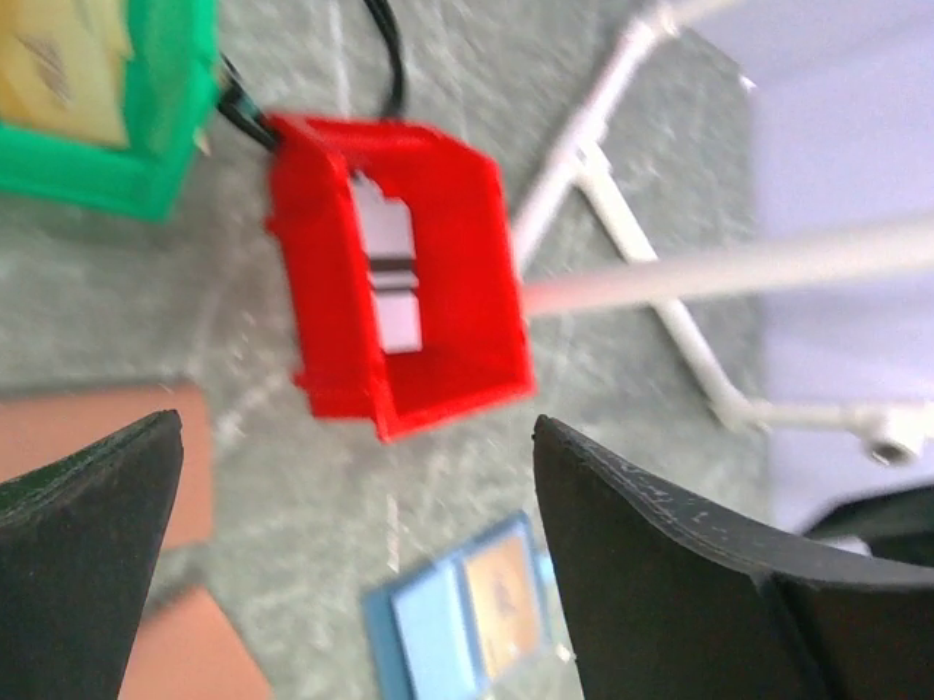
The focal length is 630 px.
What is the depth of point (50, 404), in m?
0.277
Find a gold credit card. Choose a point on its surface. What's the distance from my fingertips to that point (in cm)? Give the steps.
Where the fingertips would meet: pixel (354, 428), depth ~ 14.9 cm
Gold credit card: pixel (496, 568), depth ~ 44.0 cm
Ahead = object depth - fingertip depth = 44.0 - 14.9 = 29.1 cm
Right of the fingertips ~ 8.7 cm
Down from the fingertips ~ 13.3 cm
Total distance = sqrt(ahead**2 + right**2 + down**2) = sqrt(29.1**2 + 8.7**2 + 13.3**2) = 33.2 cm
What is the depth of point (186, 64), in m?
0.265
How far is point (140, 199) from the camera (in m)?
0.287
